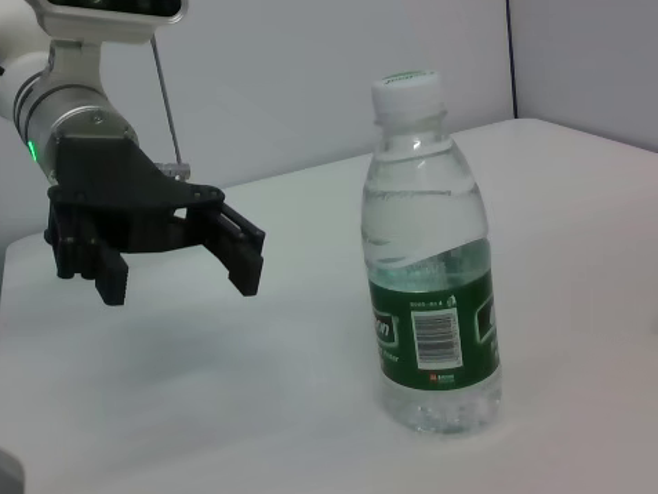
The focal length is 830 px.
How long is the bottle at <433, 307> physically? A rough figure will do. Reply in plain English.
I'd put the bottle at <433, 307> at 18 centimeters.
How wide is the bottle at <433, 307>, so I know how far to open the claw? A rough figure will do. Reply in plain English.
Looks like 6 centimeters.
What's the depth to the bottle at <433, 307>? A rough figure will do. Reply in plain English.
Maybe 40 centimeters.
